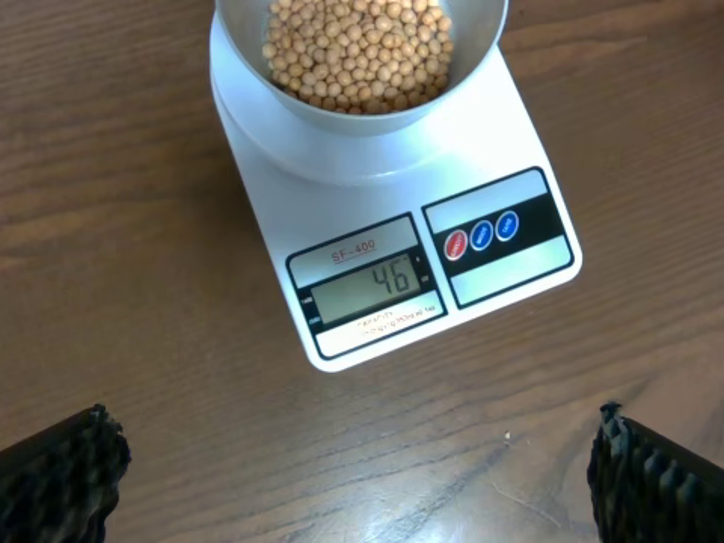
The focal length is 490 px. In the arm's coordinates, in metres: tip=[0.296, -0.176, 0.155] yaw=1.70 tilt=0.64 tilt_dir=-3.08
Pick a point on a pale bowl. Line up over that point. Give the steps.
Pale bowl: at (358, 128)
Where the gripper would land: (342, 392)
Gap right in the image ≈ 0.003 m
Gap up in the image ≈ 0.113 m
Image right, in the arm's axes = (cos(yaw), sin(yaw)) = (cos(1.70), sin(1.70)) = (-0.129, 0.992)
Image up, in the arm's axes = (-sin(yaw), cos(yaw)) = (-0.992, -0.129)
Move = gap right · image right + gap up · image up = 0.003 · (-0.129, 0.992) + 0.113 · (-0.992, -0.129) = (-0.112, -0.012) m
New position = tip + move = (0.296, -0.176) + (-0.112, -0.012) = (0.184, -0.188) m
Distance to move = √((-0.112)² + (-0.012)²) = 0.113 m
Lined up before the move (within 0.02 m)? 0.113 ≥ 0.02, so no
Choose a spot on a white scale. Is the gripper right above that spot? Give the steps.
White scale: at (401, 258)
Where the gripper would land: (342, 392)
Gap right in the image ≈ 0.028 m
Gap up in the image ≈ 0.068 m
Image right, in the arm's axes = (cos(yaw), sin(yaw)) = (cos(1.70), sin(1.70)) = (-0.129, 0.992)
Image up, in the arm's axes = (-sin(yaw), cos(yaw)) = (-0.992, -0.129)
Move = gap right · image right + gap up · image up = 0.028 · (-0.129, 0.992) + 0.068 · (-0.992, -0.129) = (-0.071, 0.019) m
New position = tip + move = (0.296, -0.176) + (-0.071, 0.019) = (0.225, -0.157) m
Distance to move = √((-0.071)² + 0.019²) = 0.073 m
Lined up (within 0.02 m)? 0.073 ≥ 0.02, so no
